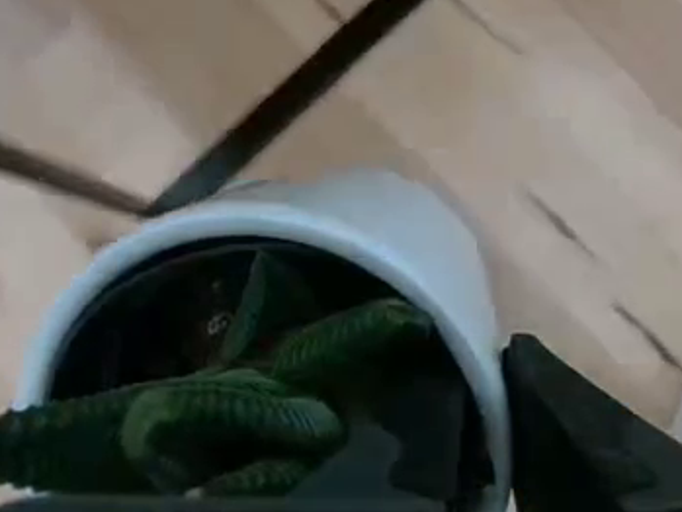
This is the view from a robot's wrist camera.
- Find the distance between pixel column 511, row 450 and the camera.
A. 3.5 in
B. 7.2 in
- A
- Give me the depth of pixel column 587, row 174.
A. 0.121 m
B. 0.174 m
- B
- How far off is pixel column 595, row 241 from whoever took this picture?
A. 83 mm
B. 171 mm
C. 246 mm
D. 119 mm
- B
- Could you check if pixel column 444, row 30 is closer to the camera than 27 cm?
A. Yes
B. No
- A
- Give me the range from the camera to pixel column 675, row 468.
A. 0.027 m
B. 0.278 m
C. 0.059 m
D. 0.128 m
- C
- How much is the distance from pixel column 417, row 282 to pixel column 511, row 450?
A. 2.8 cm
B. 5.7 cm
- A
